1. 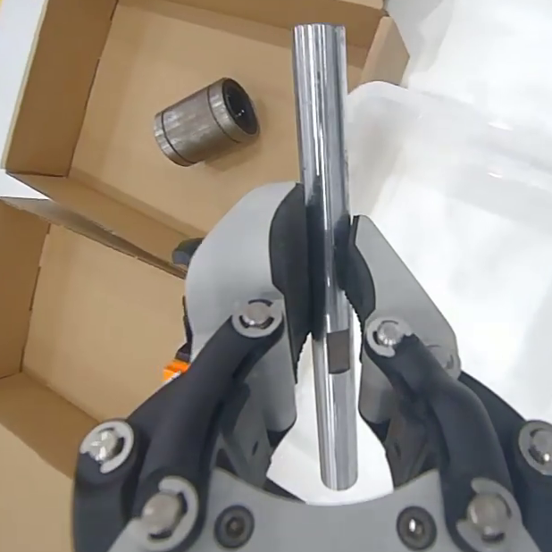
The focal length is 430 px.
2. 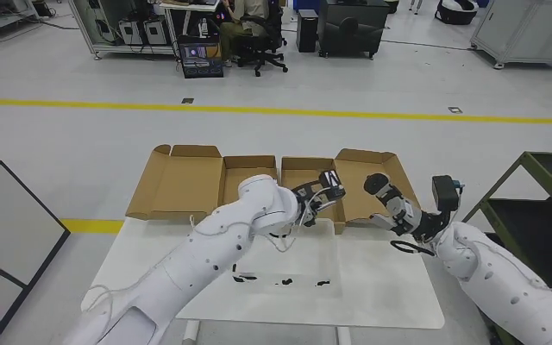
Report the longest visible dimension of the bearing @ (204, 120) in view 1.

Roughly 8.5 centimetres.

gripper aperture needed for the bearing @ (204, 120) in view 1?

Roughly 5.2 centimetres.

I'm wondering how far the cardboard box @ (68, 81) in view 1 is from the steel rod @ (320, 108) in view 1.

Roughly 39.9 centimetres.

